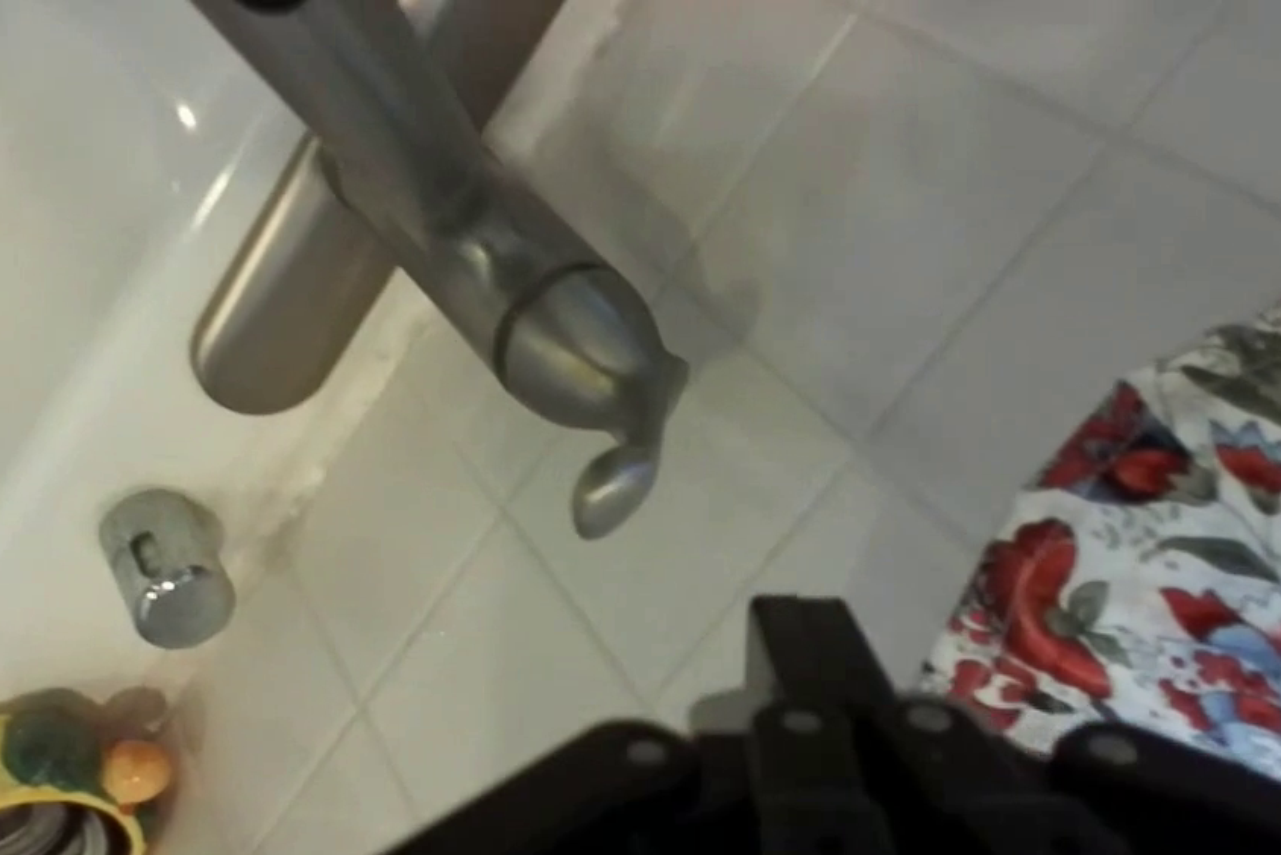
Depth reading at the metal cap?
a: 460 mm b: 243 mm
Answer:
a
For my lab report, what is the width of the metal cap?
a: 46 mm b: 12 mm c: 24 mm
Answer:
a
